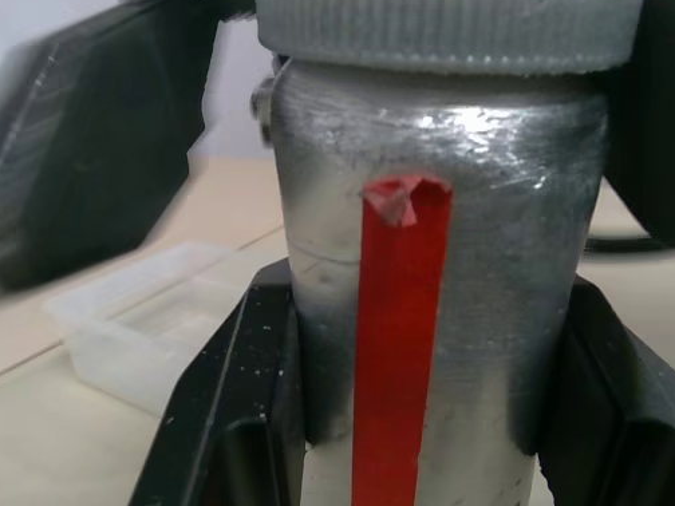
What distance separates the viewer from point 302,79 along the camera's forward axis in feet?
0.207

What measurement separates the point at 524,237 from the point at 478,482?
0.126 ft

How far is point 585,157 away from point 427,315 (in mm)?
26

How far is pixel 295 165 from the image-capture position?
0.066 m

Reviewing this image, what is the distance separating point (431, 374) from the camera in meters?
0.066

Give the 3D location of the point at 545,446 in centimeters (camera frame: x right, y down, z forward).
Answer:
(3.1, 2.9, 7.8)

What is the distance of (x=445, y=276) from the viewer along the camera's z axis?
0.197 feet

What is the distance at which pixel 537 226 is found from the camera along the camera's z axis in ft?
0.195

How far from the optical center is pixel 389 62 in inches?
2.18

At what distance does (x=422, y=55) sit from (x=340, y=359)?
0.133 ft

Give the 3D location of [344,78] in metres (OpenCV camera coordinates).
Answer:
(0.001, -0.020, 0.060)

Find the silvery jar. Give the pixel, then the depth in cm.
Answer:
[441, 320], 6.2 cm

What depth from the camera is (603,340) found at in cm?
6.7

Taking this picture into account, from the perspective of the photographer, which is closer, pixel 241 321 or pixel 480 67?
pixel 480 67

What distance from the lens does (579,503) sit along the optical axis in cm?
6.8

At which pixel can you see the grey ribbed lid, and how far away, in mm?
[452,19], 52 mm

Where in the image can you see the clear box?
(150, 339)

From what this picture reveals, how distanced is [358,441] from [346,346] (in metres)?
0.013
